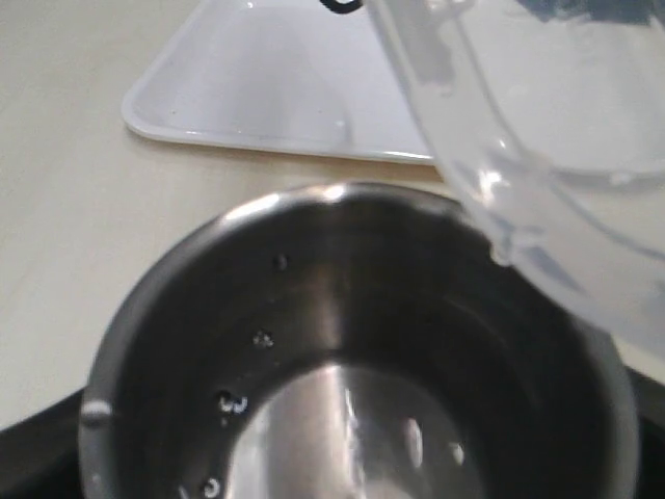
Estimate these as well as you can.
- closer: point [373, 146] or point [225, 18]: point [373, 146]
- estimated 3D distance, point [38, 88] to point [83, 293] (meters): 0.152
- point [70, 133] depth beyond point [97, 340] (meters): 0.079
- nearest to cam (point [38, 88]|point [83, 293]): point [83, 293]
